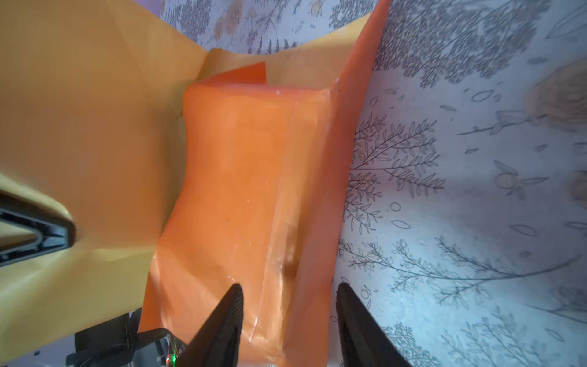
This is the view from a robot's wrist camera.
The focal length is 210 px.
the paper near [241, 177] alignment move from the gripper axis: left by 2.9cm, then up by 2.9cm
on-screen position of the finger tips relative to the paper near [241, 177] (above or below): below
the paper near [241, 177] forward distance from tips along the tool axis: 5.6cm
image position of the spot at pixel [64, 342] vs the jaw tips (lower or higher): lower
